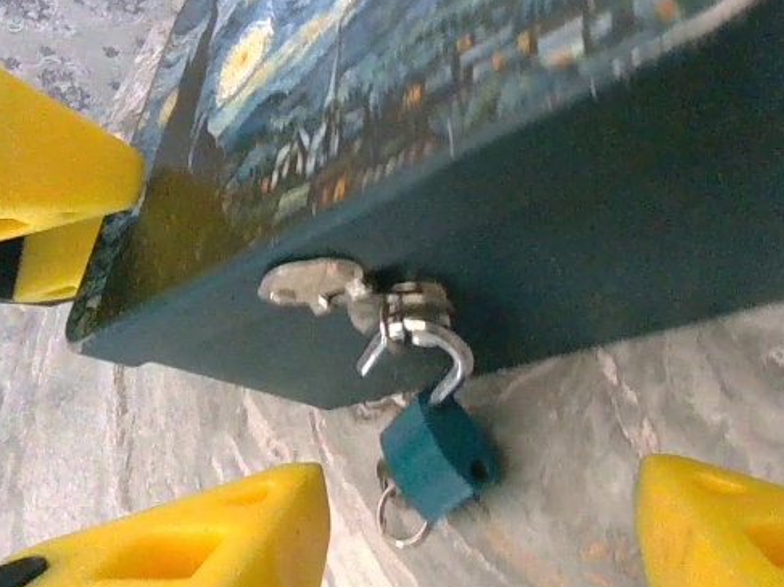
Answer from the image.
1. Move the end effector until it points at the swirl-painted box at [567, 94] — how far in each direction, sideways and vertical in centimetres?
right: 0.9 centimetres / up: 5.8 centimetres
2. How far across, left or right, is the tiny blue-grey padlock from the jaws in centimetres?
left: 0.9 centimetres
